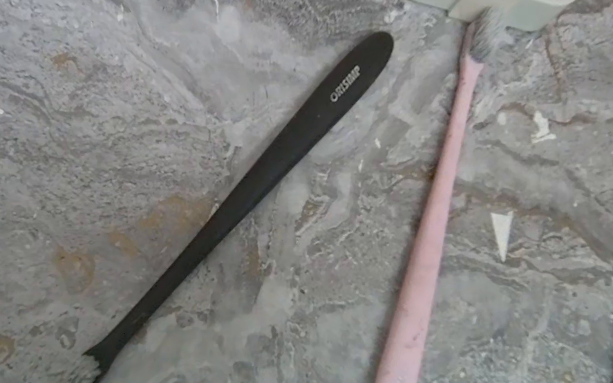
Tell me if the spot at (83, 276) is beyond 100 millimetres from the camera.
Yep.

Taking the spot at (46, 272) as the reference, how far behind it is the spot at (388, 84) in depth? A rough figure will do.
Around 51 millimetres.

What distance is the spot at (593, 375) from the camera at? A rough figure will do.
Around 200 millimetres.

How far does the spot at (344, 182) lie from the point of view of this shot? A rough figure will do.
Around 189 millimetres.

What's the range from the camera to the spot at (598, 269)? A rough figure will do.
Around 211 millimetres.

